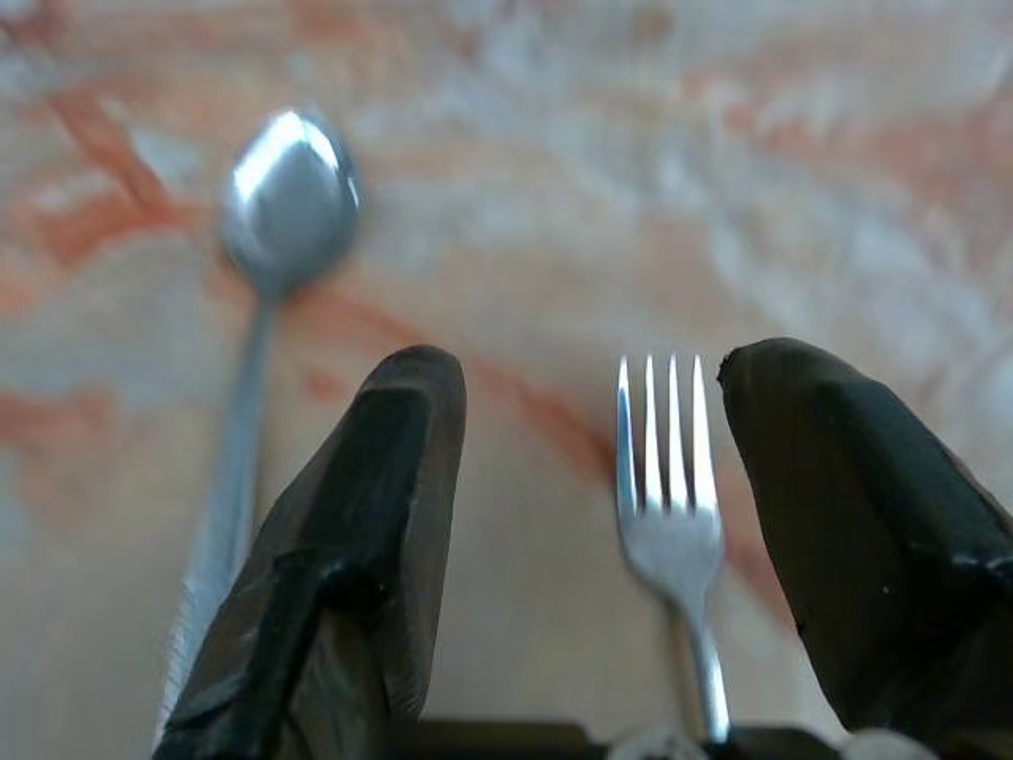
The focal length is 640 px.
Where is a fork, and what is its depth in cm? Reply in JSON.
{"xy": [673, 545], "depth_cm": 13.0}
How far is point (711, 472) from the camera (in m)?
0.141
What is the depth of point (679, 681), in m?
0.115
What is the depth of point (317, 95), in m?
0.226
